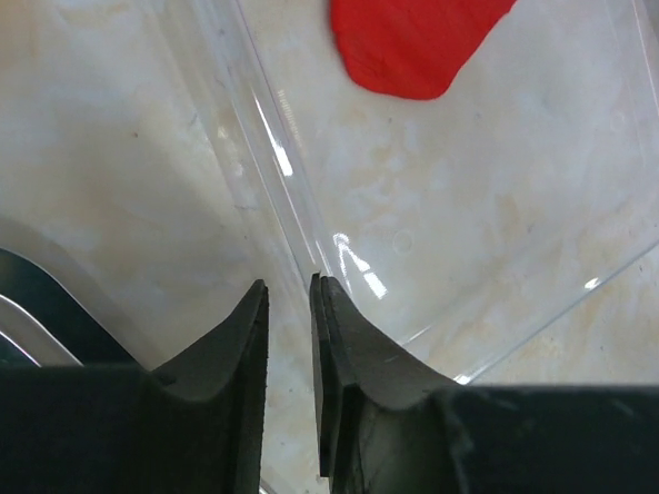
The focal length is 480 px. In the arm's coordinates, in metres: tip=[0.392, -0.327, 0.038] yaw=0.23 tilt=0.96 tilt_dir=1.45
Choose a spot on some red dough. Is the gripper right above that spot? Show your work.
Red dough: at (418, 9)
Where the gripper would land: (273, 284)
Error right in the picture ≈ 0.058 m
Error up in the picture ≈ 0.104 m
Picture right, in the arm's axes = (cos(yaw), sin(yaw)) = (cos(0.23), sin(0.23)) = (0.974, 0.228)
Picture up, in the arm's axes = (-sin(yaw), cos(yaw)) = (-0.228, 0.974)
Move = error right * picture right + error up * picture up = 0.058 * (0.974, 0.228) + 0.104 * (-0.228, 0.974) = (0.033, 0.115) m
Target = tip + move = (0.392, -0.327) + (0.033, 0.115) = (0.425, -0.212) m
Length of the move = sqrt(0.033^2 + 0.115^2) = 0.120 m
Lined up (within 0.02 m)? 0.120 >= 0.02, so no
